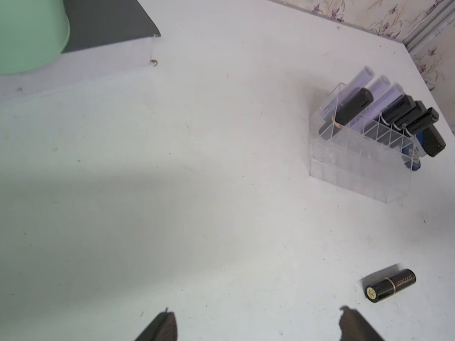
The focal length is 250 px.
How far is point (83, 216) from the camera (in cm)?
20.8
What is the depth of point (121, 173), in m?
0.23
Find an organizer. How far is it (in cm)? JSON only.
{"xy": [359, 158], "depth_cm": 39.4}
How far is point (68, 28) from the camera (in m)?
0.22
